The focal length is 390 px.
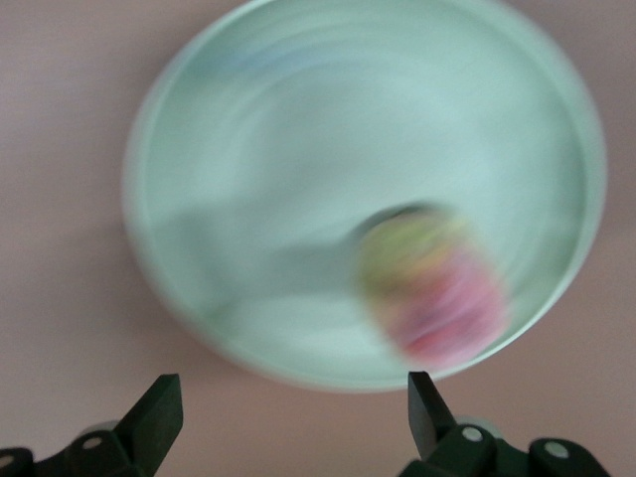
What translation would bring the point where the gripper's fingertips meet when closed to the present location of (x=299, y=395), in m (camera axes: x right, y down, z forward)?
(-0.006, 0.064, 0.142)

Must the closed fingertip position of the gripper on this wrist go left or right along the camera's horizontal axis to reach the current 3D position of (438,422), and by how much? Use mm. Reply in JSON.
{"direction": "right", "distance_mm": 46}

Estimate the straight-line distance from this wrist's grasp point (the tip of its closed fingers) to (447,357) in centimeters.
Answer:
7.2

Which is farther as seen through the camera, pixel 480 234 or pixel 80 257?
pixel 80 257

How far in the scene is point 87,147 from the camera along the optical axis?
0.686ft

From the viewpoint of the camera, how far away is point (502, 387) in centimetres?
28.2

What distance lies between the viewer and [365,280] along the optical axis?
0.199m

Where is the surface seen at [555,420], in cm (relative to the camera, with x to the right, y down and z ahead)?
(18.3, 14.1, 29.7)

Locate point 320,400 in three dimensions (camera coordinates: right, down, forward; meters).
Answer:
(0.000, 0.129, 0.308)

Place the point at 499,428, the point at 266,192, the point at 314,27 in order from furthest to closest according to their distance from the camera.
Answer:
the point at 499,428 > the point at 266,192 > the point at 314,27

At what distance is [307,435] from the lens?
0.335 meters

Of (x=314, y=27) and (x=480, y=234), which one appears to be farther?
(x=480, y=234)

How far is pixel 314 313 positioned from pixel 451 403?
13.9 cm

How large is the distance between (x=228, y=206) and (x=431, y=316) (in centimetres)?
12.3

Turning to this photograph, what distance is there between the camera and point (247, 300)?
246mm

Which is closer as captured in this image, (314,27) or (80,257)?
(314,27)

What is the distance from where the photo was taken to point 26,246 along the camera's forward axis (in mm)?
250

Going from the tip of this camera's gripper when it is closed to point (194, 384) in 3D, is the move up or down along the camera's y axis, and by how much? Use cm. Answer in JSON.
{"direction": "down", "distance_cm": 5.7}

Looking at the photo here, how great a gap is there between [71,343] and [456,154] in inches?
12.15

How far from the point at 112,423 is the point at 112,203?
9.18 inches

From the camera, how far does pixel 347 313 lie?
25.0 cm

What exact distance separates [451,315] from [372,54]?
0.122 m

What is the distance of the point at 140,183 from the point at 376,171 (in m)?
0.124

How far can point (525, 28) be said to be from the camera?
162 mm

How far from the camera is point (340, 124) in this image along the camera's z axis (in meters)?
0.189

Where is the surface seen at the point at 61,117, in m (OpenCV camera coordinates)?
(-0.137, -0.065, 0.201)

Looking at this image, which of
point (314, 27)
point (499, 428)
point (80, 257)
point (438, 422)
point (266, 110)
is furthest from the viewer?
point (499, 428)
